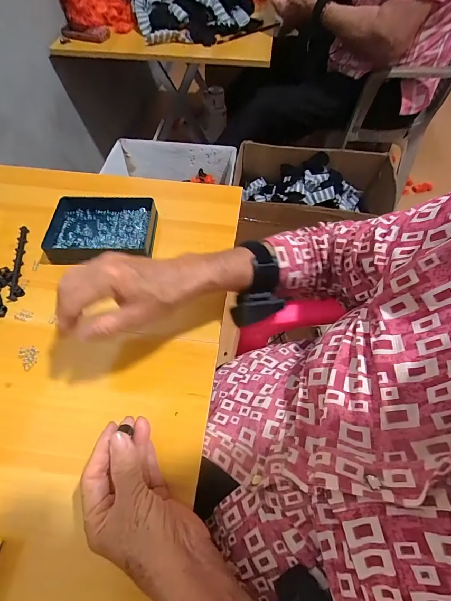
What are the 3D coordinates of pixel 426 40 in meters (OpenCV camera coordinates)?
(0.500, -0.647, 0.787)

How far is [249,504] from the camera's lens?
0.943 feet

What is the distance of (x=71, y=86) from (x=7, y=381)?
1.287m

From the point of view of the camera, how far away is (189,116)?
1.271m

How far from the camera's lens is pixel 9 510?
30.4 cm

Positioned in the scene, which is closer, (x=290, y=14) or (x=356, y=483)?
(x=356, y=483)

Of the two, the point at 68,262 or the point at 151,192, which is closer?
the point at 68,262

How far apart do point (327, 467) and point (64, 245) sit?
44.0cm

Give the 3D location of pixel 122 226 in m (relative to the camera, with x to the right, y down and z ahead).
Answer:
(-0.158, -0.114, 0.488)

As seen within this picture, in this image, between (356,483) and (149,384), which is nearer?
(356,483)

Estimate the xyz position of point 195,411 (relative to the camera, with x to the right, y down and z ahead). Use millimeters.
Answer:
(-33, 125, 355)

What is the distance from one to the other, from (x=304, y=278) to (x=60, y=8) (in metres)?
1.088

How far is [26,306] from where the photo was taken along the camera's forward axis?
422 mm

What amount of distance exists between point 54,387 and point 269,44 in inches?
44.58

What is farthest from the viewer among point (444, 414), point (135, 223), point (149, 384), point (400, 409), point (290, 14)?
point (290, 14)

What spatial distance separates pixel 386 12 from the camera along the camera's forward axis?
0.710m

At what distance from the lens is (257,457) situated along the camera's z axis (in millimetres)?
302

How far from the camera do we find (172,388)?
0.364m

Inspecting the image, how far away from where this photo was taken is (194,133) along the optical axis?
1.340m

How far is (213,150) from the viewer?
1014 mm

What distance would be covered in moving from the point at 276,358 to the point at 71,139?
100.8cm

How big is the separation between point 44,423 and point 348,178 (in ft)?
3.486

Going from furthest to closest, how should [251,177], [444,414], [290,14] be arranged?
[251,177] → [290,14] → [444,414]
